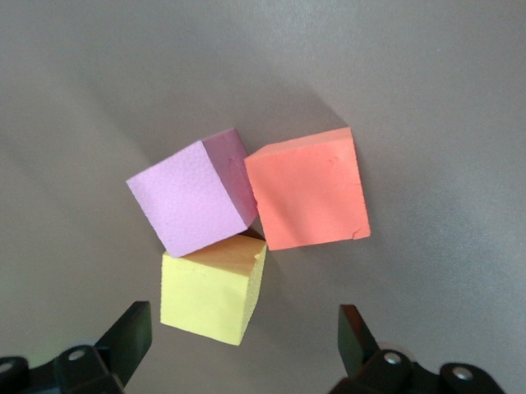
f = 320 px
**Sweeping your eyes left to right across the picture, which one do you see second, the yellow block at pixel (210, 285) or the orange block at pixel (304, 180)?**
The orange block

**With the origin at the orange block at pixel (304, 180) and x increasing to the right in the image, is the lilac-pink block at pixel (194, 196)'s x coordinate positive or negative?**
Negative

